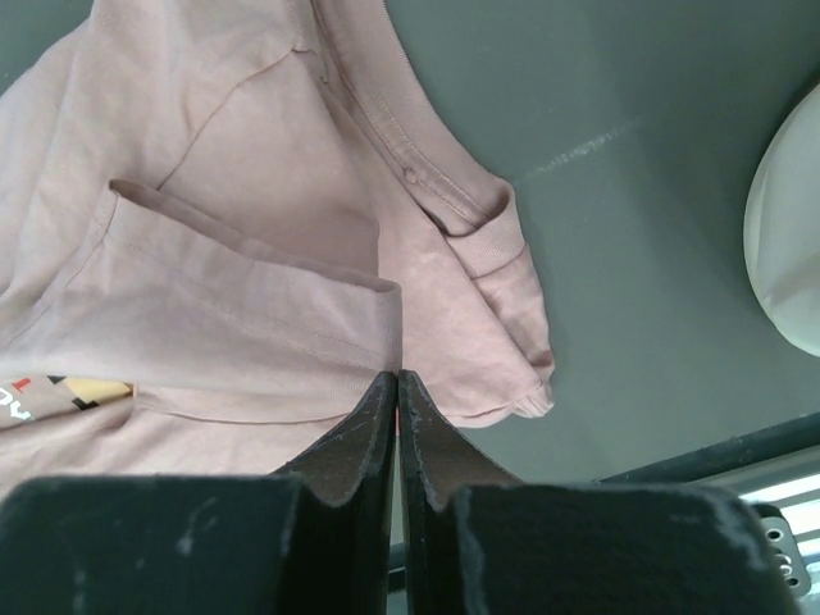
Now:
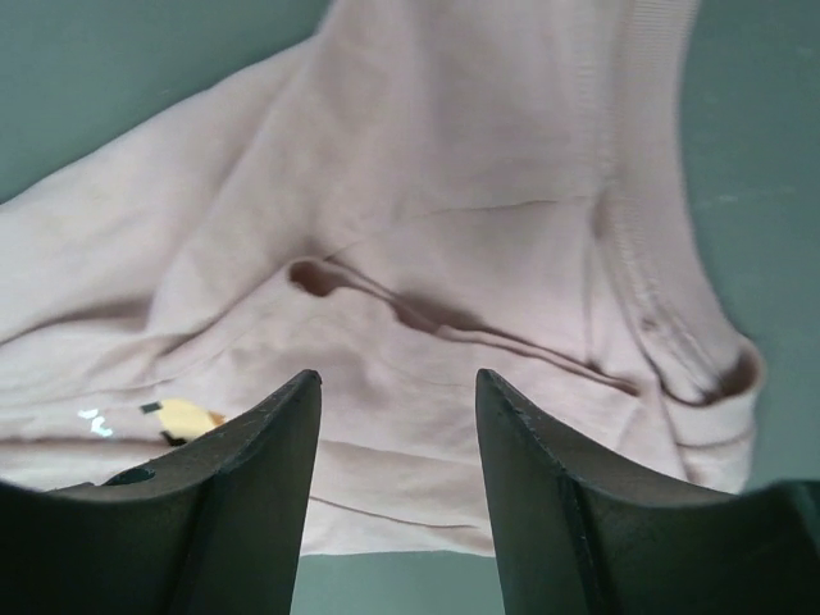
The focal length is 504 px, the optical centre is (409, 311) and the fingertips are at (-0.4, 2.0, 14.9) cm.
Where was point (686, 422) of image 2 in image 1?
[469, 255]
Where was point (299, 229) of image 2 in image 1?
[124, 165]
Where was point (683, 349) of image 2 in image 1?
[441, 187]
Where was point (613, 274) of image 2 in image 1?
[370, 137]
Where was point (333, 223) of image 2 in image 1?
[150, 155]
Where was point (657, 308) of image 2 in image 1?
[412, 158]
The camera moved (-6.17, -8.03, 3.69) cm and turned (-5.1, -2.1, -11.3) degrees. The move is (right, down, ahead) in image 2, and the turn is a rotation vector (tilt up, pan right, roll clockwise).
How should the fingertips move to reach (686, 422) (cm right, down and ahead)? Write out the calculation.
In image 1: (469, 255)
Lens distortion: small
With the camera's turn undone = (469, 255) rotated by (5.1, 2.1, 11.3) degrees = (503, 224)
Parallax in y = 224 − 422 = -198 px
Pixels from centre = 224 − 311 = -87 px
Depth = (focal length × move down − pixels from centre × move ahead) / parallax = (504 × (-8.03) − (-87) × 3.69) / (-198) = (-4047.12 − (-321.03)) / (-198) = -3726.09 / (-198) = 18.8 cm
Right of the camera = (x − centre x) × depth / focal length = (686 − 409) × 18.8 / 504 = 10.3 cm
Down from the camera = (y − centre y) × depth / focal length = (422 − 311) × 18.8 / 504 = 4.1 cm
Offset = (right, down, depth) − fingertips = (10.3, 4.1, 18.8) − (-0.4, 2.0, 14.9) = (10.7, 2.1, 3.9) cm
Would the fingertips close on that exact spot? no
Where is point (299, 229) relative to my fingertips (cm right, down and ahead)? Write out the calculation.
In image 1: (124, 165)
Lens distortion: small
With the camera's turn undone = (124, 165) rotated by (5.1, 2.1, 11.3) degrees = (177, 66)
Parallax in y = 66 − 229 = -163 px
Pixels from centre = 66 − 311 = -245 px
Depth = (focal length × move down − pixels from centre × move ahead) / parallax = (504 × (-8.03) − (-245) × 3.69) / (-163) = (-4047.12 − (-904.05)) / (-163) = -3143.07 / (-163) = 19.3 cm
Right of the camera = (x − centre x) × depth / focal length = (299 − 409) × 19.3 / 504 = -4.2 cm
Down from the camera = (y − centre y) × depth / focal length = (229 − 311) × 19.3 / 504 = -3.1 cm
Offset = (right, down, depth) − fingertips = (-4.2, -3.1, 19.3) − (-0.4, 2.0, 14.9) = (-3.8, -5.1, 4.4) cm
Would the fingertips close on that exact spot? no
